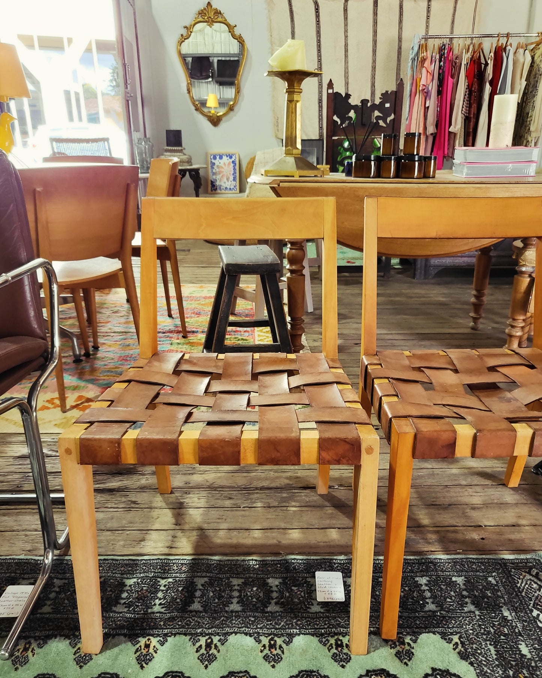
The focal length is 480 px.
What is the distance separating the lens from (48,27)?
486 cm

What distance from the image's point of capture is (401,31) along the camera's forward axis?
5.35 meters

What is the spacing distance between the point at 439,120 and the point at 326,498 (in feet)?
14.1

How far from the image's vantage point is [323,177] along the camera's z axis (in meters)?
1.84

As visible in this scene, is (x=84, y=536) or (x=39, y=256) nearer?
(x=84, y=536)

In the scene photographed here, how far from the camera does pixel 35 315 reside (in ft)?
3.54

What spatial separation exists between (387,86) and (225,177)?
2136 millimetres

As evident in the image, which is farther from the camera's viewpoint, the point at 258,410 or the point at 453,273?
the point at 453,273

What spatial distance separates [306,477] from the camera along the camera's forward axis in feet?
4.86

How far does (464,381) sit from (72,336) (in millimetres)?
1911

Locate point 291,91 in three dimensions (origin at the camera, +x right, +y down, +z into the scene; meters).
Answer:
(0.08, -0.92, 1.80)

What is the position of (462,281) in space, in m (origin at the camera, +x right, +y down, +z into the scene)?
(1.47, -0.44, 3.71)

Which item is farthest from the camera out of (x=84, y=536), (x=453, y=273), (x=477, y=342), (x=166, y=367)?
(x=453, y=273)

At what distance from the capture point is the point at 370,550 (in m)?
0.85

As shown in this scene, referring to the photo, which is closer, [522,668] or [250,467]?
[522,668]

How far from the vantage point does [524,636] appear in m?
0.96

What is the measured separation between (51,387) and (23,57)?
14.2ft

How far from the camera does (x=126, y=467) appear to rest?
5.06 ft

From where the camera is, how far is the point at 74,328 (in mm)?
2734

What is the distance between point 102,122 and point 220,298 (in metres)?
4.44

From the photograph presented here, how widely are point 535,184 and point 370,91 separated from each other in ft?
15.0

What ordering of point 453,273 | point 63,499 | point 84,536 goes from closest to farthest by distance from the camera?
point 84,536 < point 63,499 < point 453,273

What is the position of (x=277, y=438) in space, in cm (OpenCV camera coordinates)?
(1, 16, 79)
